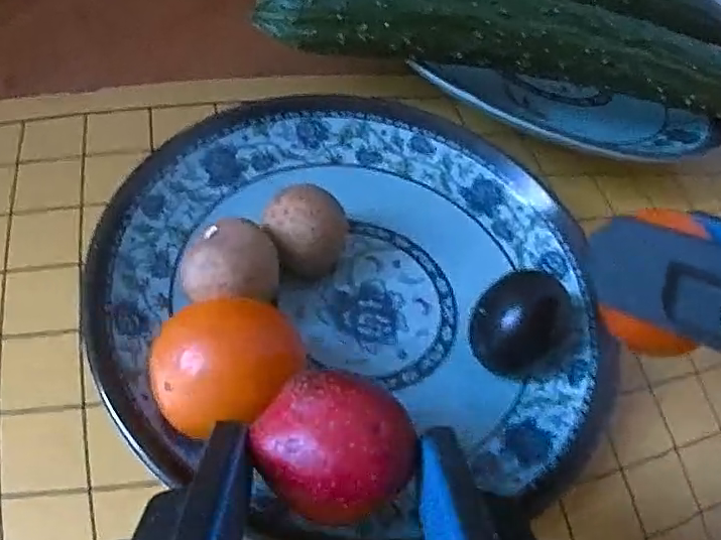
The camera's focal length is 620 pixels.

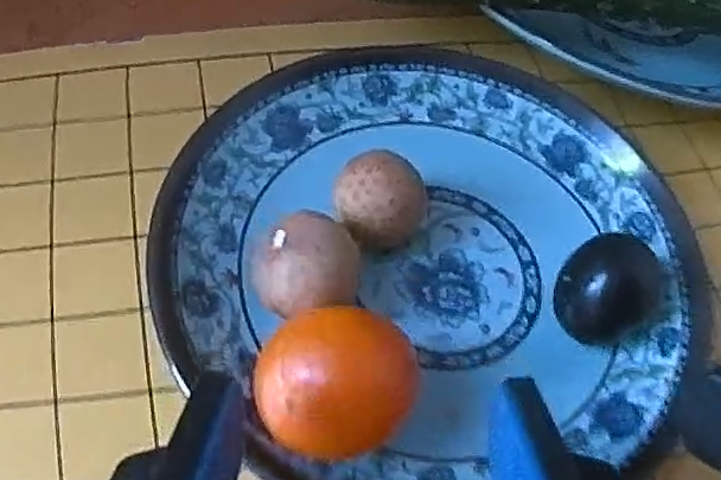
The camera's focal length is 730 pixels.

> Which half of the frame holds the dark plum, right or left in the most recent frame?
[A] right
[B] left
A
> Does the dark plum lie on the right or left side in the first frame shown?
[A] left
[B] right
B
